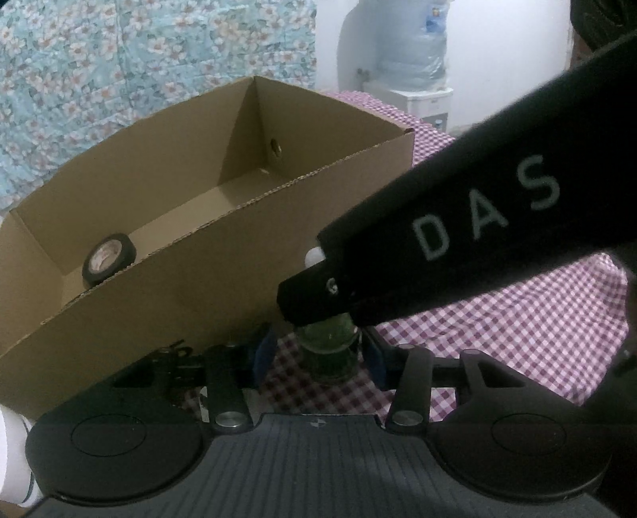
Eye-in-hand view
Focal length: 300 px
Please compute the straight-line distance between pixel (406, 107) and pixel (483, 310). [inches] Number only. 33.7
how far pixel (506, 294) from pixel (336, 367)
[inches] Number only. 5.9
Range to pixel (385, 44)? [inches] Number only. 30.8
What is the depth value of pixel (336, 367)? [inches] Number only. 5.6
